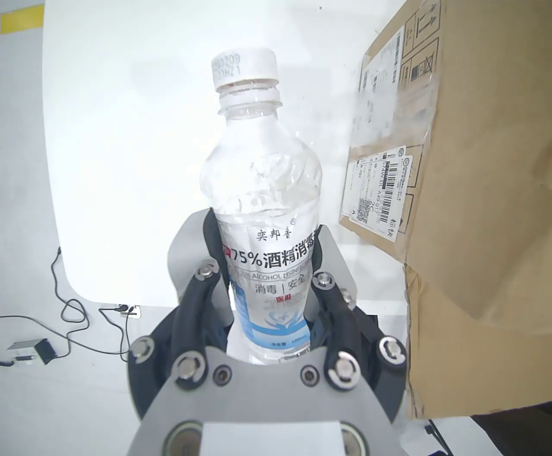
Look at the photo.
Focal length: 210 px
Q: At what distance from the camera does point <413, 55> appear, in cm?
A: That's 15.3 centimetres.
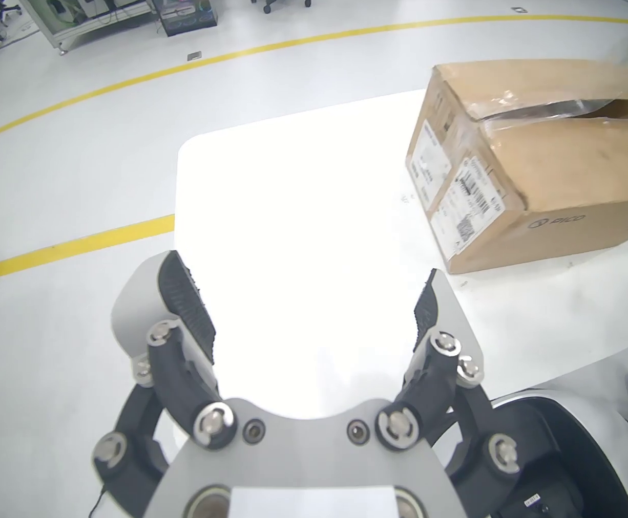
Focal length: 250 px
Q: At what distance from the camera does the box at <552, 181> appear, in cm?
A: That's 22.7 centimetres.
